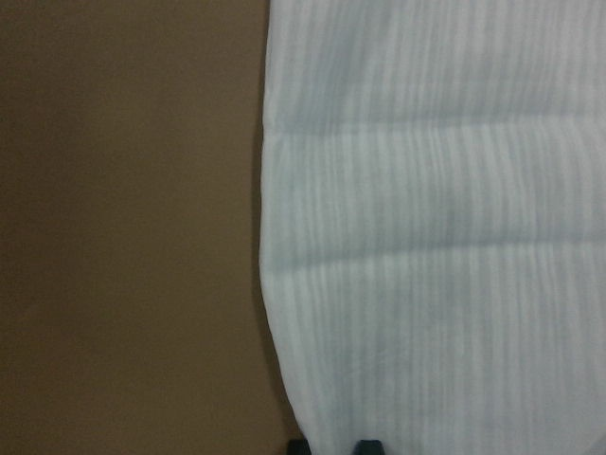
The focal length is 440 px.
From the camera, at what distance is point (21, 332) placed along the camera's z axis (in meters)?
0.156

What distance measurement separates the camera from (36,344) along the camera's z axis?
0.156 meters

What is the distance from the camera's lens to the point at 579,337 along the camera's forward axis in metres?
0.146

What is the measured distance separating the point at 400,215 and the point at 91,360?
11.9 cm

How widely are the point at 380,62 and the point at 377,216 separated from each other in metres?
0.051

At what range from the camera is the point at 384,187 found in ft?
0.479

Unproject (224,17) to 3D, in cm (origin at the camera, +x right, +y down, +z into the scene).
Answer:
(-2.6, -7.2, 14.8)

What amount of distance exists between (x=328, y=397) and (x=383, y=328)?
0.098 ft

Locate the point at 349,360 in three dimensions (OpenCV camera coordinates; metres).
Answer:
(0.016, 0.044, 0.148)

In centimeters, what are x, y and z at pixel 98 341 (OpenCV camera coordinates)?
(-7.2, 3.9, 15.5)

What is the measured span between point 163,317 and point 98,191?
0.049m

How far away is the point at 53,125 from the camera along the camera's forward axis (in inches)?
5.99

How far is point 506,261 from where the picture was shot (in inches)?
5.80

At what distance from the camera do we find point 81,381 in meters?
0.156

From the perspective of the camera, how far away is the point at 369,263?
0.486 ft

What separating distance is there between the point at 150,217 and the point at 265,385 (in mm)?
71

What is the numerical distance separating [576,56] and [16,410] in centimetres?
22.8

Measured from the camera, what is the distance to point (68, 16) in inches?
5.92
